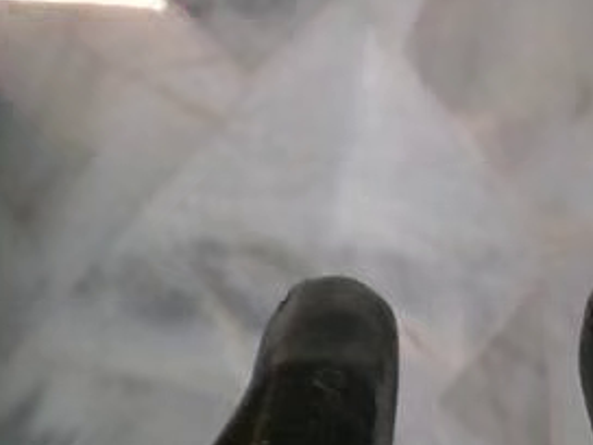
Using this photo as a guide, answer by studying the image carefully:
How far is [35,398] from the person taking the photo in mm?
825

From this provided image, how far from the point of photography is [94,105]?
0.91 metres

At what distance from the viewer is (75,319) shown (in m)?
0.84

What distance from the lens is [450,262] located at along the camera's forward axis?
74.9cm

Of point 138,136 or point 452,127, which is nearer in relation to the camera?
point 452,127

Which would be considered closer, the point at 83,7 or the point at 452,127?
the point at 452,127

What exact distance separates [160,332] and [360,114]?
10.40 inches

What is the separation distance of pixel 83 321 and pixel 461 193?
35.6 cm

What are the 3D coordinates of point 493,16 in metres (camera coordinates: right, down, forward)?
(0.185, -0.192, 0.829)

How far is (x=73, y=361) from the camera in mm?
824

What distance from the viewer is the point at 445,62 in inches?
32.45

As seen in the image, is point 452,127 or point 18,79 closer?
point 452,127

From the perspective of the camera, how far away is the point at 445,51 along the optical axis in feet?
2.72

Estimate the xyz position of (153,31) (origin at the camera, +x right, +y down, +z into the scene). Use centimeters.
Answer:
(-13.5, -18.4, 91.3)

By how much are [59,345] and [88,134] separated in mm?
204

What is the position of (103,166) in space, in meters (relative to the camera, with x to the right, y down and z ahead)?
(-0.177, -0.050, 0.881)

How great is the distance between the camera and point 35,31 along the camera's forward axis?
94.8 cm

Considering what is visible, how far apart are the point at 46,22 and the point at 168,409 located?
1.373 feet

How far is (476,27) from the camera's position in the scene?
0.83 m

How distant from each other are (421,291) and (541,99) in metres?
0.21

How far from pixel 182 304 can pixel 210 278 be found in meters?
0.03
